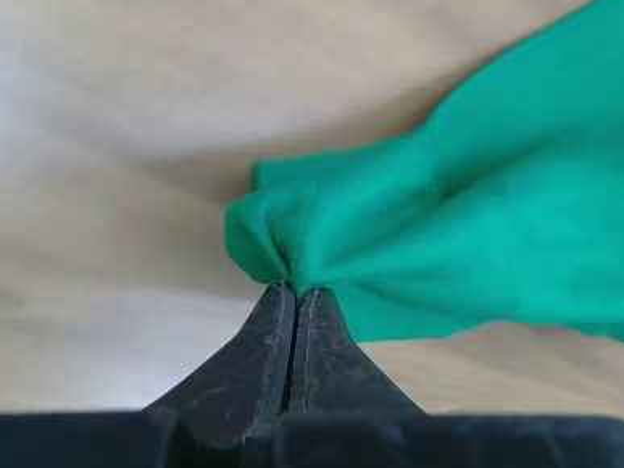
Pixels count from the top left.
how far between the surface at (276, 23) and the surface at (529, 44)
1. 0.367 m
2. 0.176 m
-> 2
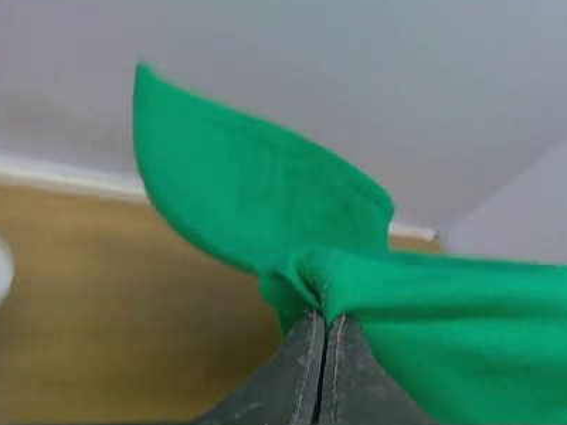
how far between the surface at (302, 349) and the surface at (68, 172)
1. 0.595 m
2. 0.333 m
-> 1
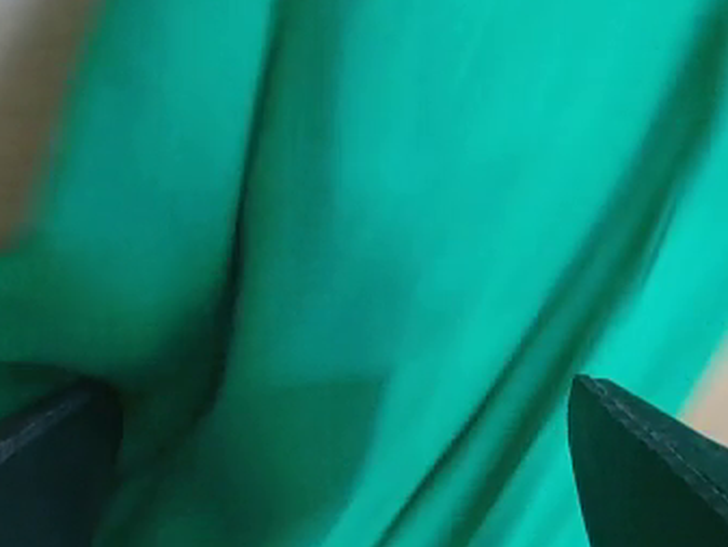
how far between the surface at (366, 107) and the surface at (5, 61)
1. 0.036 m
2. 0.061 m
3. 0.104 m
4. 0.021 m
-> 2
